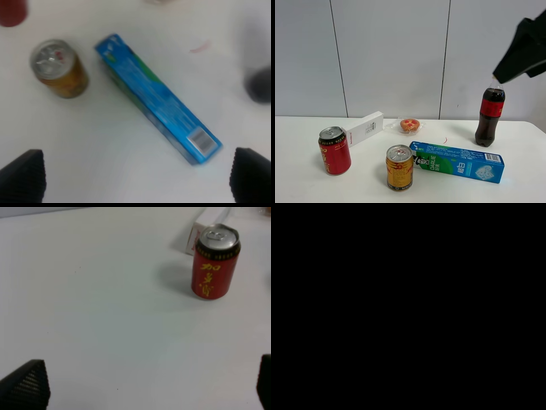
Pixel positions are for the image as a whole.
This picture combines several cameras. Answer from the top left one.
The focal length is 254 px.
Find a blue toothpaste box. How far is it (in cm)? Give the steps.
Position in the image: (157, 97)
Endpoints: (99, 42), (209, 157)
Size in pixels = √((209 − 99)² + (157 − 42)²) = 159 px
True size ≈ 22.8 cm
Distance = focal length × true size ÷ size in pixels = 254 × 22.8 ÷ 159 = 36.4 cm
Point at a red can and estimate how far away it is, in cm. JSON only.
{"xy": [12, 10], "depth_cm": 43.2}
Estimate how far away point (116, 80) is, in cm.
40.8
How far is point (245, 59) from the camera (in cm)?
44.2
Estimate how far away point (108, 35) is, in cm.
45.7
